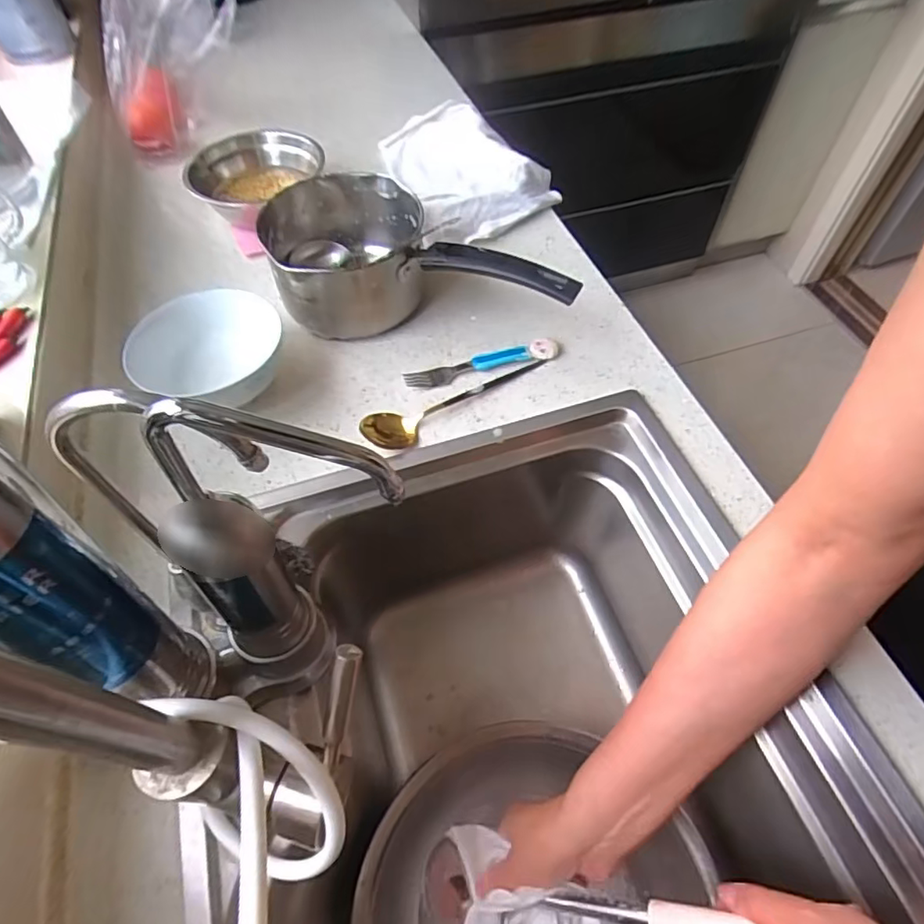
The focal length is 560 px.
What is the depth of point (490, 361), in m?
0.56
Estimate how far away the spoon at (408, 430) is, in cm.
53.2
